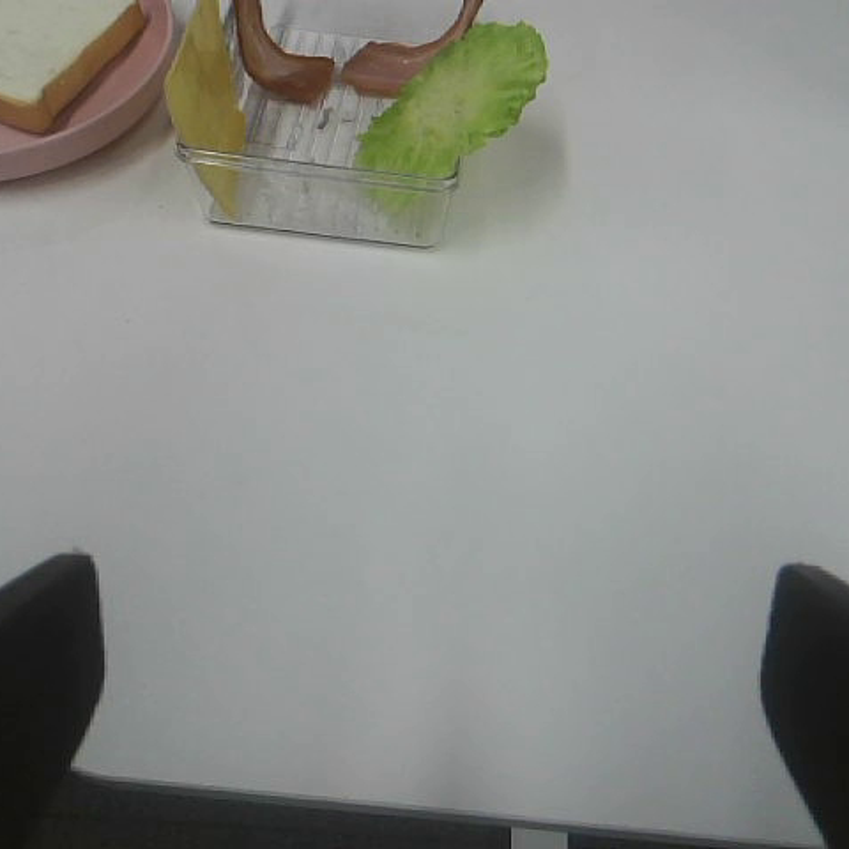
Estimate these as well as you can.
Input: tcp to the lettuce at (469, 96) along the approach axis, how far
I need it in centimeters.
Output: Roughly 34.9 cm.
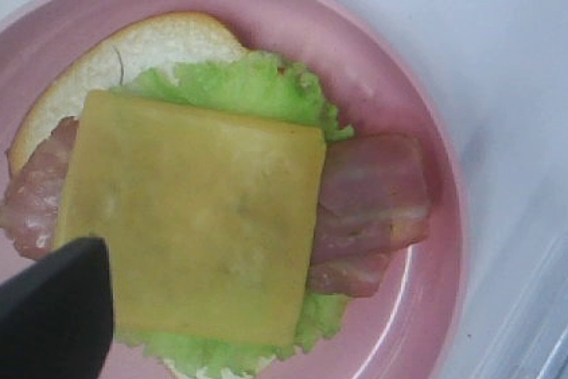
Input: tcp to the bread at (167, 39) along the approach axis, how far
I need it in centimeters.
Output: Roughly 14.0 cm.
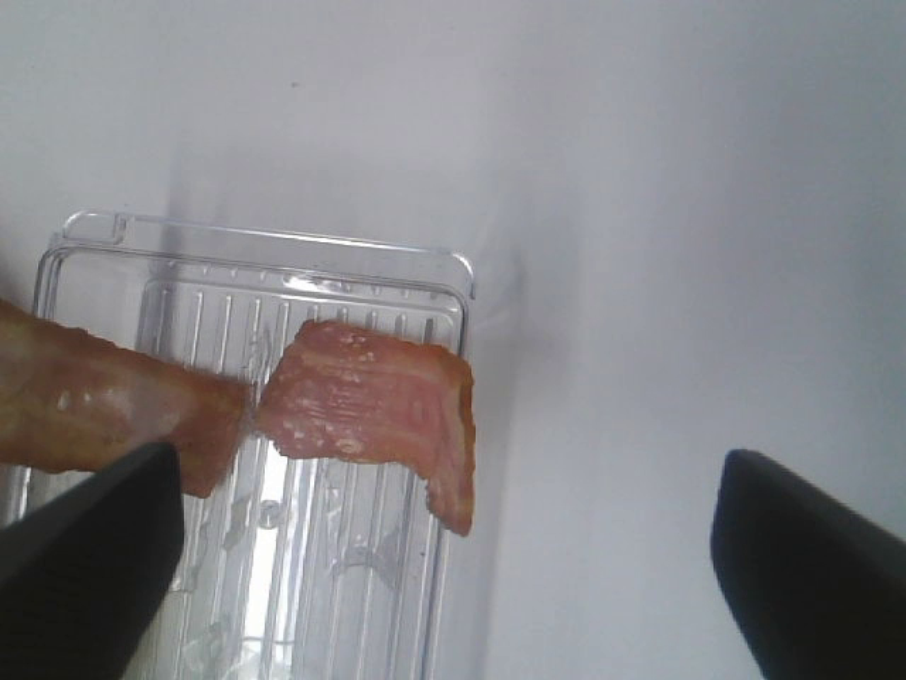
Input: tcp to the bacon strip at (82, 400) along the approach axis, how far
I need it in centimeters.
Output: Roughly 10.5 cm.
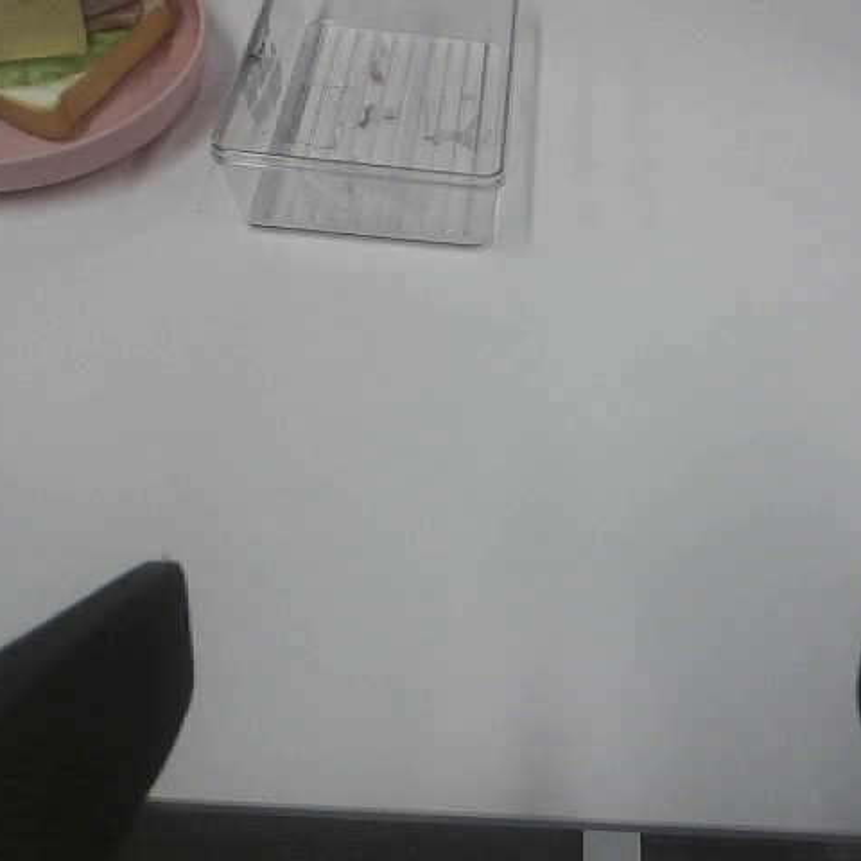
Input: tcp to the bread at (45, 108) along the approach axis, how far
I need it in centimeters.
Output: Roughly 36.2 cm.
